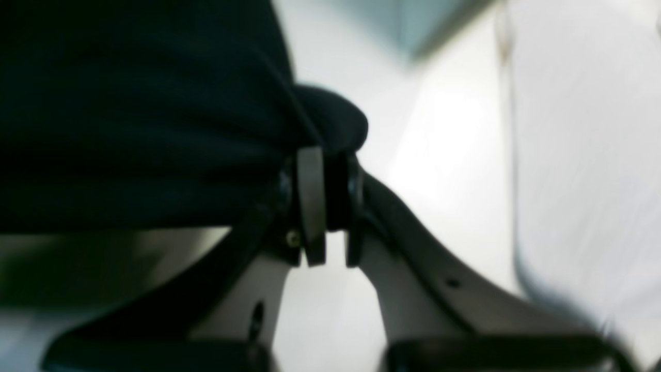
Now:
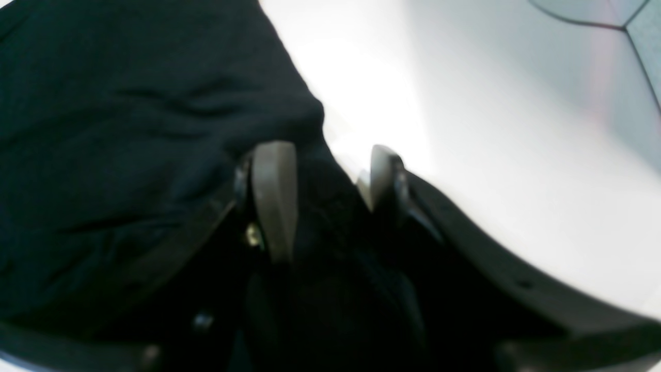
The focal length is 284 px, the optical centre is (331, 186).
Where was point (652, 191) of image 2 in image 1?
[371, 31]
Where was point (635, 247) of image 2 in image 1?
[353, 50]
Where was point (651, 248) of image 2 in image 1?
[360, 52]
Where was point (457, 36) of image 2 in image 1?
out of view
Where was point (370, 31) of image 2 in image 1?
out of view
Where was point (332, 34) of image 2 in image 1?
out of view
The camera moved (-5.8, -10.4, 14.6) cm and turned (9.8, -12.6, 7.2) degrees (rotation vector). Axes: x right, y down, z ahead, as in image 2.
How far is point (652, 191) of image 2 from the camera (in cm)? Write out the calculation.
Match in image 1: (371, 31)
Lens distortion: too large to triangulate
Depth by eye ≈ 11.7 cm
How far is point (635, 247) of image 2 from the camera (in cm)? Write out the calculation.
Match in image 1: (353, 50)
Lens distortion: too large to triangulate
Depth by eye ≈ 10.9 cm
